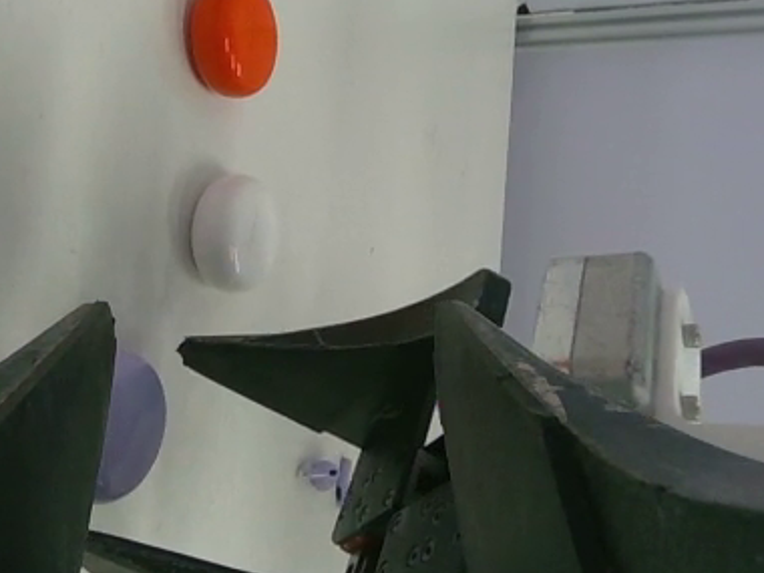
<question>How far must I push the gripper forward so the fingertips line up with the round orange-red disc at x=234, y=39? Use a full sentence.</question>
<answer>The remaining forward travel before the fingers are even with the round orange-red disc at x=234, y=39 is 16.7 centimetres.</answer>
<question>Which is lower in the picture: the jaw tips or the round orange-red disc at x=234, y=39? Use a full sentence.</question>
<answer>The jaw tips are lower in the picture.</answer>
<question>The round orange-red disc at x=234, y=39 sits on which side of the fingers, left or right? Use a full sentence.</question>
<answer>To bring the tool in line with the round orange-red disc at x=234, y=39, nudge it left.</answer>
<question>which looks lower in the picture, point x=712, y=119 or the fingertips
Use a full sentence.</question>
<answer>The fingertips are lower in the picture.</answer>
